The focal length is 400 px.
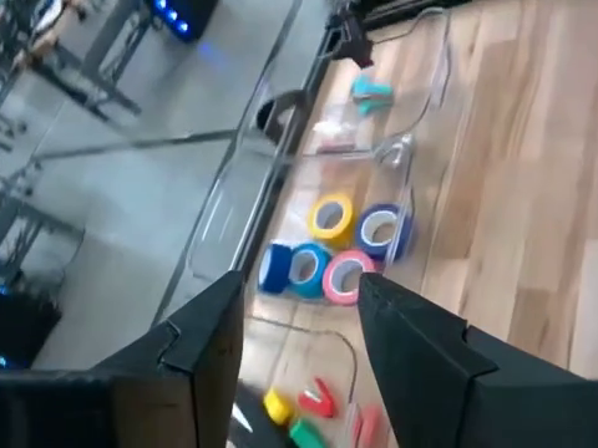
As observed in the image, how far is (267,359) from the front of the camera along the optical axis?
485 millimetres

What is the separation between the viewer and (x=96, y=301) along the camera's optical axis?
244.6cm

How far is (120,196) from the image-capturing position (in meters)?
2.962

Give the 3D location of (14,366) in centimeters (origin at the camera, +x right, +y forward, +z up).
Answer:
(-184.2, 243.8, -92.5)

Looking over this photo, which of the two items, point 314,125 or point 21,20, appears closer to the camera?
point 314,125

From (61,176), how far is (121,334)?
2463mm

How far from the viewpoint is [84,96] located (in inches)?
152.78

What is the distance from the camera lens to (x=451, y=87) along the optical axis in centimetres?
52.8

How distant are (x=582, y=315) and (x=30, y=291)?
3.208m

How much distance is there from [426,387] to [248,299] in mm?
487

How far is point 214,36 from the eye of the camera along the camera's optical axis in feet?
11.133

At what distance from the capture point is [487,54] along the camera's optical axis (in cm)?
52.3

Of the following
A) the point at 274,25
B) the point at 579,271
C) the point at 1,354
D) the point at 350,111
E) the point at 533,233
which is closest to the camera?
the point at 579,271

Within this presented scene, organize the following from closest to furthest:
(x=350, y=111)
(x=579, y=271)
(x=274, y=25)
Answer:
(x=579, y=271)
(x=350, y=111)
(x=274, y=25)

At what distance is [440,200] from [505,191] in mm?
64

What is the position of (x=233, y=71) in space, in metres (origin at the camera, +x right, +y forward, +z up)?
(-0.478, 2.897, 1.105)

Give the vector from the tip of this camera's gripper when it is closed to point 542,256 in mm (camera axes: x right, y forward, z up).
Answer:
(217, 270, -10)

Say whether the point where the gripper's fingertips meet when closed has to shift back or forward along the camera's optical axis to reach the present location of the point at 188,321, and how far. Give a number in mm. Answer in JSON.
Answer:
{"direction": "back", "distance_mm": 36}

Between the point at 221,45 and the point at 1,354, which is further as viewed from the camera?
the point at 221,45

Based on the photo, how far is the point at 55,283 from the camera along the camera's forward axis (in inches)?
111.65

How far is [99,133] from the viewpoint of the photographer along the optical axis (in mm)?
3830

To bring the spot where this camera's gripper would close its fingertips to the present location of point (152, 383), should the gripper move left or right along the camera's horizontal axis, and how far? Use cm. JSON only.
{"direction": "left", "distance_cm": 1.7}

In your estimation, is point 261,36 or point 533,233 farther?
point 261,36

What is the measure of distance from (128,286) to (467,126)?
2244 mm

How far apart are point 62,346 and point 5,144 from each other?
2599 millimetres

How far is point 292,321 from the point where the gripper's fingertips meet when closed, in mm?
393

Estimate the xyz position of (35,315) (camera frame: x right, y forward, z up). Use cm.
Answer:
(-174.9, 252.1, -60.9)
